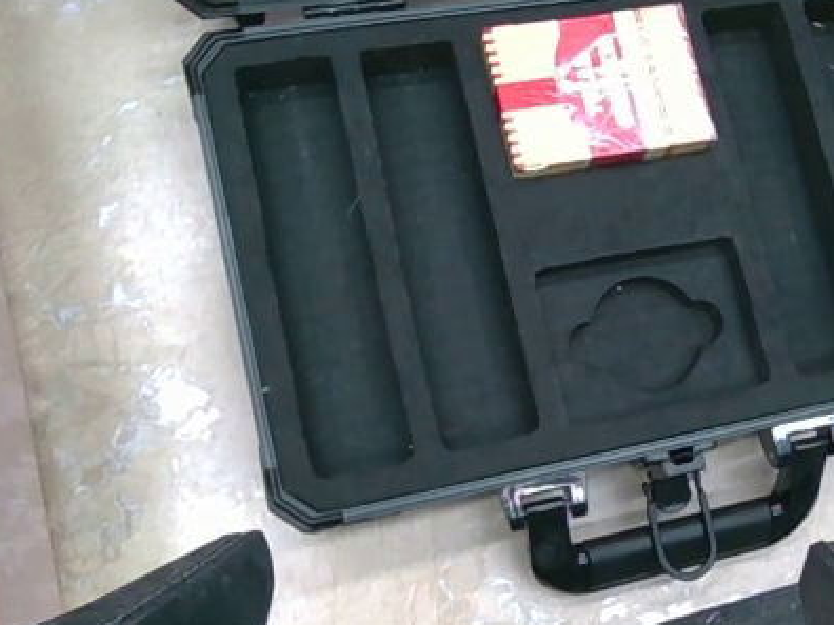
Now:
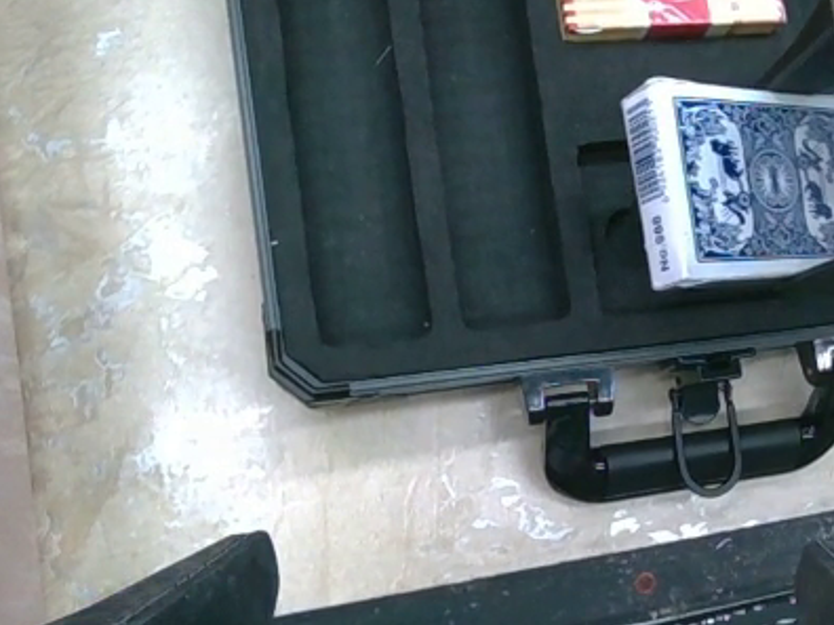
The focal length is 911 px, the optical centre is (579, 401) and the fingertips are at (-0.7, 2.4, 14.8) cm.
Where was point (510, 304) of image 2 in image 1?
[486, 419]
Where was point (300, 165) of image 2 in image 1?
[284, 315]
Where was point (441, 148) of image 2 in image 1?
[409, 286]
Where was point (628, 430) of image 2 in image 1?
[606, 524]
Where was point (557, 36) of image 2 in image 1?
[507, 175]
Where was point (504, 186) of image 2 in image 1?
[471, 312]
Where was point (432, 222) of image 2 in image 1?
[406, 355]
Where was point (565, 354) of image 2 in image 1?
[539, 464]
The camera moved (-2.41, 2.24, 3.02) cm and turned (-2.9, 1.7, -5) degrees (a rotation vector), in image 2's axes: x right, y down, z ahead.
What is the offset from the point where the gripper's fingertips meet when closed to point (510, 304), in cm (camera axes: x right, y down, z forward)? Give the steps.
In image 1: (486, 419)
Lens distortion: small
Without the rotation = (486, 419) rotated by (2.9, -1.7, 5) degrees = (459, 364)
Disparity in y = 364 − 304 = 60 px
Pixels from centre = 364 − 401 = -37 px
Depth = (focal length × move down − pixels from centre × move ahead) / disparity = (911 × 2.24 − (-37) × 3.02) / 60 = (2040.64 − (-111.74)) / 60 = 2152.38 / 60 = 35.9 cm
Right of the camera = (x − centre x) × depth / focal length = (510 − 579) × 35.9 / 911 = -2.7 cm
Down from the camera = (y − centre y) × depth / focal length = (304 − 401) × 35.9 / 911 = -3.8 cm
From the fingertips = (right, down, depth) − fingertips = (-2.7, -3.8, 35.9) − (-0.7, 2.4, 14.8) = (-2.0, -6.2, 21.1) cm
Between the fingers? no
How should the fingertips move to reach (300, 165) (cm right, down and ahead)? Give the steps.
In image 1: (284, 315)
Lens distortion: small
Without the rotation = (284, 315) rotated by (2.9, -1.7, 5) degrees = (263, 240)
Disparity in y = 240 − 165 = 75 px
Pixels from centre = 240 − 401 = -161 px
Depth = (focal length × move down − pixels from centre × move ahead) / disparity = (911 × 2.24 − (-161) × 3.02) / 75 = (2040.64 − (-486.22)) / 75 = 2526.86 / 75 = 33.7 cm
Right of the camera = (x − centre x) × depth / focal length = (300 − 579) × 33.7 / 911 = -10.3 cm
Down from the camera = (y − centre y) × depth / focal length = (165 − 401) × 33.7 / 911 = -8.7 cm
From the fingertips = (right, down, depth) − fingertips = (-10.3, -8.7, 33.7) − (-0.7, 2.4, 14.8) = (-9.6, -11.1, 18.9) cm
Between the fingers? no
